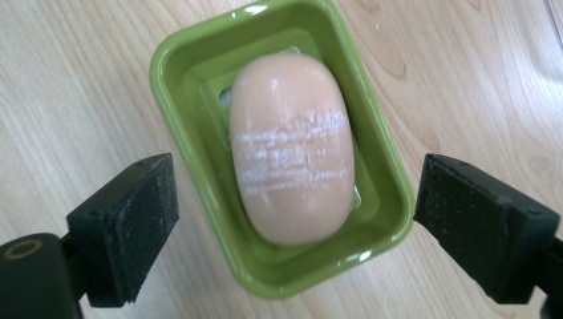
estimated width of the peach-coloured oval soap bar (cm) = 5.5
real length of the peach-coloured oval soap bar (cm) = 8.9
